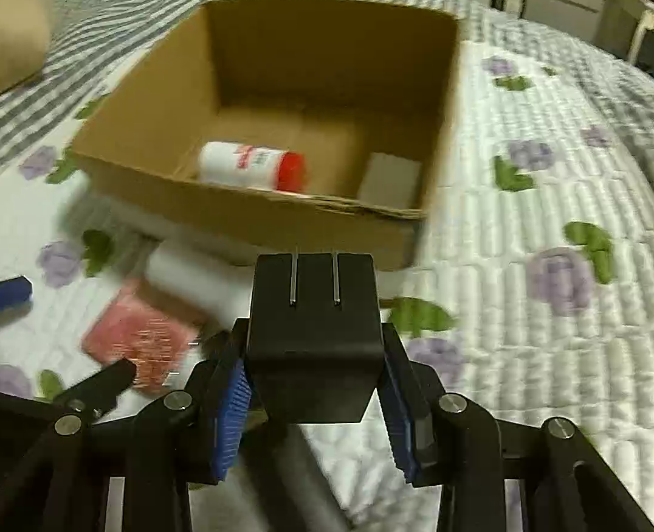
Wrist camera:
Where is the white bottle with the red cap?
The white bottle with the red cap is in the cardboard box.
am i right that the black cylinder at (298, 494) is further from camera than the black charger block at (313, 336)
yep
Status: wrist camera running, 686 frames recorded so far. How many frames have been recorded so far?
686 frames
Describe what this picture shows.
A gripper holds a black block with two metal prongs in front of an open cardboard box on a white quilt with purple flowers.
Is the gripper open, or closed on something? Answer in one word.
Closed
